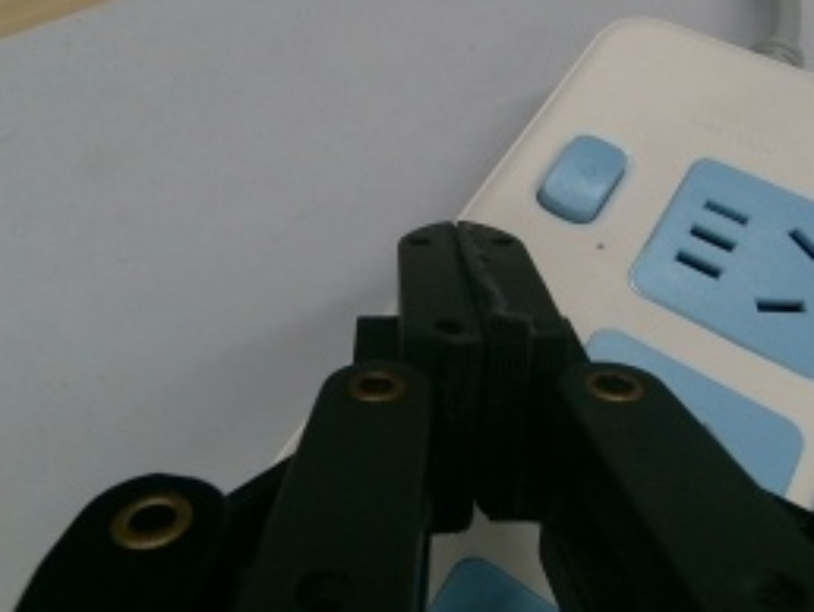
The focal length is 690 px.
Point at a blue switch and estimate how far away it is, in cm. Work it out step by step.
Location: (585, 178)
Endpoints: (556, 162), (606, 195)
Size in the image = √((606 − 556)² + (195 − 162)²) = 60 px
Physical size ≈ 1.1 cm
Depth = focal length × physical size / size in the image = 690 × 1.1 / 60 = 12.7 cm
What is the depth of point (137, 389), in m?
0.14
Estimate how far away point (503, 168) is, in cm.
12.9
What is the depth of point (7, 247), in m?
0.16
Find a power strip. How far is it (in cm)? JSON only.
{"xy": [749, 149], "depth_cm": 12.7}
